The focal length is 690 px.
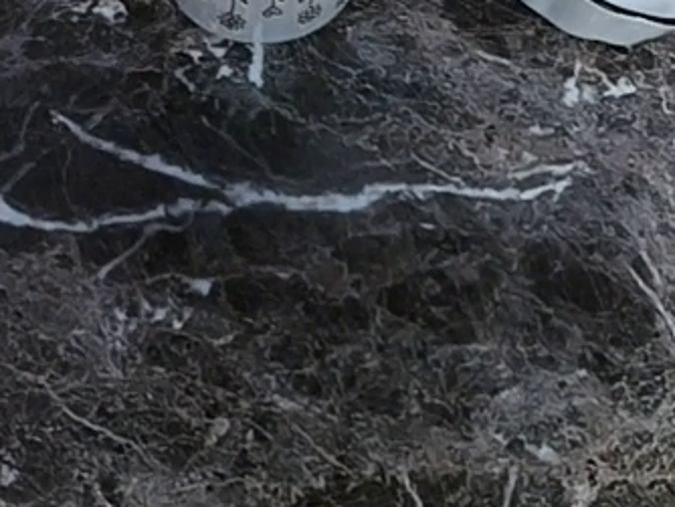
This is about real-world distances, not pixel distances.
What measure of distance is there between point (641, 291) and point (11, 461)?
10.62 inches

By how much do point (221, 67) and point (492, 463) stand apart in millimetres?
199

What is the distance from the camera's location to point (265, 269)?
0.268 m

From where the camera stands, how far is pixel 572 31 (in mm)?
312

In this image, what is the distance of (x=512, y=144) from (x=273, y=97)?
106 millimetres

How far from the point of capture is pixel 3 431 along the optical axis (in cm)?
23.8

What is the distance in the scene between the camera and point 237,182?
27.7 cm

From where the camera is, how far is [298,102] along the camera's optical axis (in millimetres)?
290

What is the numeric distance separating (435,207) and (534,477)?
11.8 centimetres

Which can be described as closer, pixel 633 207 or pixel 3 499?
pixel 3 499

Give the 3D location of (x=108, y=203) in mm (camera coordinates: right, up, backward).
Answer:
(-92, 20, -268)

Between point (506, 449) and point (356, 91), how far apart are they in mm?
162

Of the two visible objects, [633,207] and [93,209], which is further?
[633,207]

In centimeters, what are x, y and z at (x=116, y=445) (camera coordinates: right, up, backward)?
(-8.3, -7.0, -24.2)

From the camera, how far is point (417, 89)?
300mm

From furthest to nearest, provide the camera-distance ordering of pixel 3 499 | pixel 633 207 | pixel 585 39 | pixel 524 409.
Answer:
pixel 585 39 → pixel 633 207 → pixel 524 409 → pixel 3 499

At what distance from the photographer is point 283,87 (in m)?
0.291

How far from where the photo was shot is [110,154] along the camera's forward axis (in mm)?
273

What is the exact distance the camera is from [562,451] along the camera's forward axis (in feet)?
0.859

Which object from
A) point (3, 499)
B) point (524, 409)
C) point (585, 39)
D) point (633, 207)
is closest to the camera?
point (3, 499)

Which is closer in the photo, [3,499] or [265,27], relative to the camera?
[3,499]

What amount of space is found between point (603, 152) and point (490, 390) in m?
0.126

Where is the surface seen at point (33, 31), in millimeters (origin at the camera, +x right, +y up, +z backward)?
(-140, 98, -284)
